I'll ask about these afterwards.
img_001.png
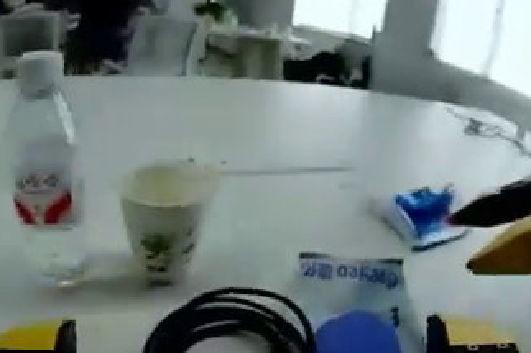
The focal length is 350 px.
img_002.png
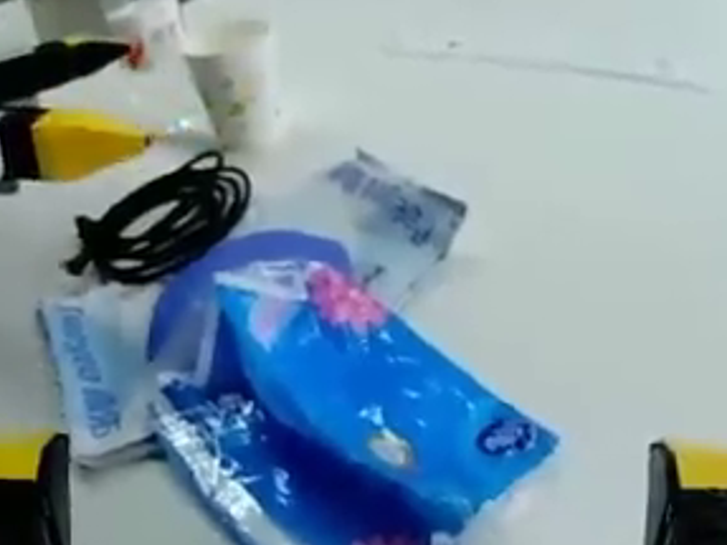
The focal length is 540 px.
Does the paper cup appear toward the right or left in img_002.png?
left
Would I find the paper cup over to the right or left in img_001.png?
left
